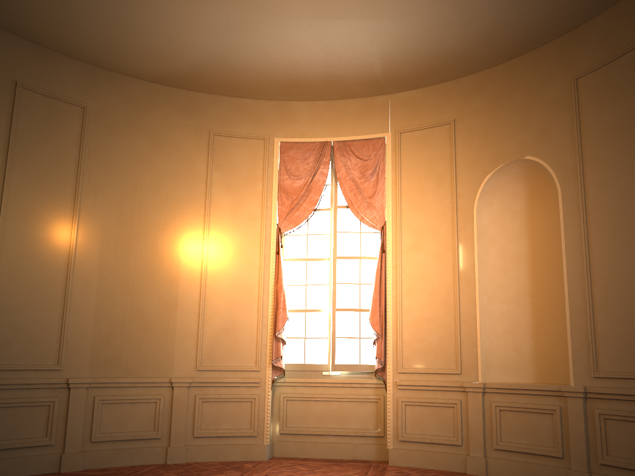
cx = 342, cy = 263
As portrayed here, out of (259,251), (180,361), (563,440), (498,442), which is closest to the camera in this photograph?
(563,440)

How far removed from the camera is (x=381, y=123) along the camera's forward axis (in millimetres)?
6589

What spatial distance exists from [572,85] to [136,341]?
5.11 meters

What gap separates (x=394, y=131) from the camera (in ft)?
21.4

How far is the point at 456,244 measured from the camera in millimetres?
5914

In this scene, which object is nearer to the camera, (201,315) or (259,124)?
(201,315)

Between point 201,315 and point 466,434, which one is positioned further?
point 201,315

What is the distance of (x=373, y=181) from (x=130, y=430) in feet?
12.5

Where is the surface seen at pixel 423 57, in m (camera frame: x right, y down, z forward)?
(0.85, -2.18, 5.84)

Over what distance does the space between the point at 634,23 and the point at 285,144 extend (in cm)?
383

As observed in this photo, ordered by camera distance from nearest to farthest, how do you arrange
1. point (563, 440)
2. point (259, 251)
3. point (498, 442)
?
point (563, 440) → point (498, 442) → point (259, 251)

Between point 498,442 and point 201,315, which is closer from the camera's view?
point 498,442

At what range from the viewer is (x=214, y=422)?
6044 millimetres

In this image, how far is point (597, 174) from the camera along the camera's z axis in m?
4.93

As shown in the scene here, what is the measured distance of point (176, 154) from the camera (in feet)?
21.0

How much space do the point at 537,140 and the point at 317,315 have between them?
10.1 ft

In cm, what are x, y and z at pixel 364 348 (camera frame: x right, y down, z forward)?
(25, 98, 635)

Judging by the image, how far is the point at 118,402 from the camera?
5.70 meters

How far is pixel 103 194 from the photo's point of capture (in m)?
5.92

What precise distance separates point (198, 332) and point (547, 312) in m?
3.76

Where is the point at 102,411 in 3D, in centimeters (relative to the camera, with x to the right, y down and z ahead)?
(-246, 151, 563)

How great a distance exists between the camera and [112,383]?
569 cm

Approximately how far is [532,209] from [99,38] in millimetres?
4814
